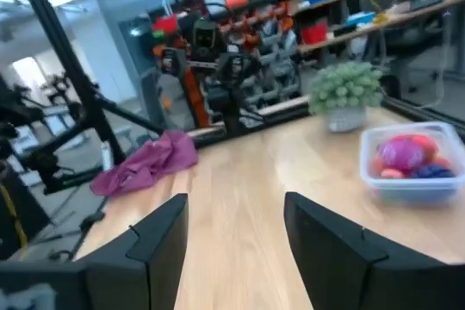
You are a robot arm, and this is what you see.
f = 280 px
tool tip to the small pink ball at (401,151), distance please
In m, please. Answer: 0.408 m
